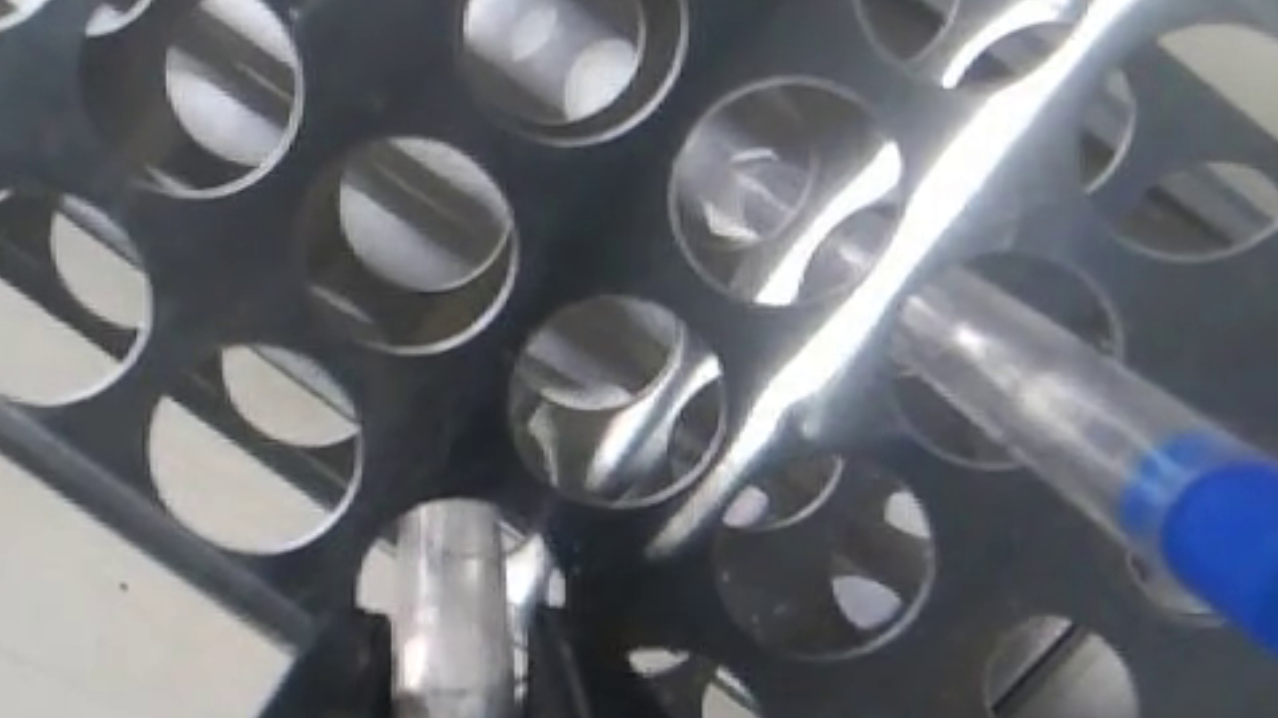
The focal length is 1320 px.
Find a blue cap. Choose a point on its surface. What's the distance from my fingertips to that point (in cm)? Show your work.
Where the fingertips would meet: pixel (462, 703), depth ≈ 12.0 cm
Blue cap: pixel (1249, 529), depth ≈ 9.6 cm
Ahead = object depth − fingertip depth = 9.6 − 12.0 = -2.4 cm
Right of the fingertips ≈ 5.7 cm
Down from the fingertips ≈ -1.9 cm
Distance = √(ahead² + right² + down²) = √((-2.4)² + 5.7² + (-1.9)²) = 6.5 cm
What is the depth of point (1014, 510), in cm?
13.0
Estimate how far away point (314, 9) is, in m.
0.125
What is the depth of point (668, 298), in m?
0.128
